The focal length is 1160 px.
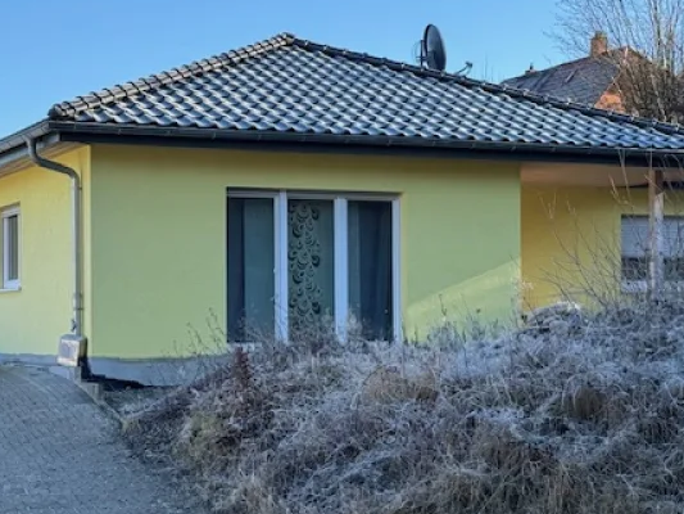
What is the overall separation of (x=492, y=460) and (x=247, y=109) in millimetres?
6782

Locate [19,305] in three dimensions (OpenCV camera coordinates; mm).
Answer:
(-4487, 669, 16117)

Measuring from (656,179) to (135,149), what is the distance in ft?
24.1

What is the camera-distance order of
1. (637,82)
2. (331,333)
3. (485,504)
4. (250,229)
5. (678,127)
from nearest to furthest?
(485,504), (331,333), (250,229), (678,127), (637,82)

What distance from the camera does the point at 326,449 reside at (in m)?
9.79

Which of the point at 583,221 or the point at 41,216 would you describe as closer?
the point at 41,216

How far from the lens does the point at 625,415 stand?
9.75 meters

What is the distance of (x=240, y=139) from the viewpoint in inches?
540

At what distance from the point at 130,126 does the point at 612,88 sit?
1932 centimetres

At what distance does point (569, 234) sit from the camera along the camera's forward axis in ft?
59.1

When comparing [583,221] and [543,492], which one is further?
[583,221]

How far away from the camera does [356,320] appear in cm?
1358

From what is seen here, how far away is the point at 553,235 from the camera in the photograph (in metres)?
17.9

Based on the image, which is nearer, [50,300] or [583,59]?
[50,300]

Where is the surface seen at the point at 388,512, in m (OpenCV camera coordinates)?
(0.35, 1.94, 8.82)

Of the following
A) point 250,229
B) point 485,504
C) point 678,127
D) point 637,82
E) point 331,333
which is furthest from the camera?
point 637,82

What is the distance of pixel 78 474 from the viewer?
1032cm

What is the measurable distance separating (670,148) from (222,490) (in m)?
8.67

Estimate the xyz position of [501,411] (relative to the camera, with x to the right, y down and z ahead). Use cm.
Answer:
(131, 128, 960)

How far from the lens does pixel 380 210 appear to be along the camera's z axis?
15.2 metres

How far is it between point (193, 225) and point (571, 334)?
487cm

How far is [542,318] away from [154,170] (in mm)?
4877

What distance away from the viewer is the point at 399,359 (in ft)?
35.0
